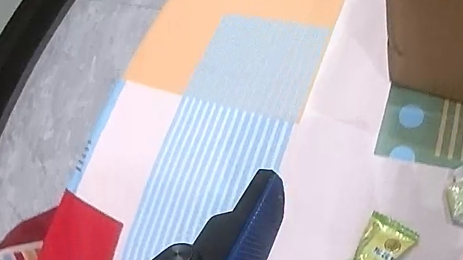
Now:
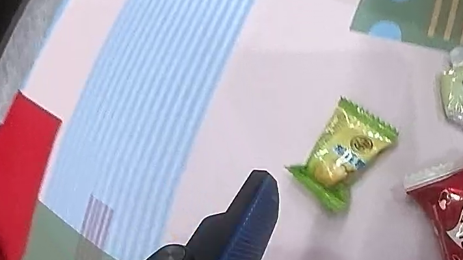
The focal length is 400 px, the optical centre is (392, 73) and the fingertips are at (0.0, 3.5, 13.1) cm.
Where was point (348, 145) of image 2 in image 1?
[383, 247]
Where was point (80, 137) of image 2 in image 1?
[142, 241]
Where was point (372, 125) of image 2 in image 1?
[399, 230]
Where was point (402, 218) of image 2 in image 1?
out of view
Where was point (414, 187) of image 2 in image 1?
out of view
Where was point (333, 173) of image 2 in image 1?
out of view
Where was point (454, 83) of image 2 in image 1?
[458, 194]
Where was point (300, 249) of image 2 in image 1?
out of view
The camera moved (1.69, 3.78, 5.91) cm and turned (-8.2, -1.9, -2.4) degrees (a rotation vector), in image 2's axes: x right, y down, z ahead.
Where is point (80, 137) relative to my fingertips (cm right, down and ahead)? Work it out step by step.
Same point in image 1: (142, 241)
Lens distortion: too large to triangulate
Estimated depth ≈ 18.6 cm
Right of the camera ≈ -18.9 cm
Down from the camera ≈ 3.9 cm
Offset = (right, down, depth) - fingertips = (-18.9, 3.9, 18.6) - (0.0, 3.5, 13.1) = (-18.9, 0.4, 5.5) cm
Between the fingers? no
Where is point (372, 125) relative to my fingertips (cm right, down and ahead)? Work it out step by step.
Same point in image 1: (399, 230)
Lens distortion: too large to triangulate
Estimated depth ≈ 17.7 cm
Right of the camera = (x - centre x) × depth / focal length = (372 - 392) × 17.7 / 400 = -0.9 cm
Down from the camera = (y - centre y) × depth / focal length = (125 - 73) × 17.7 / 400 = 2.3 cm
Offset = (right, down, depth) - fingertips = (-0.9, 2.3, 17.7) - (0.0, 3.5, 13.1) = (-0.9, -1.2, 4.6) cm
Between the fingers? no
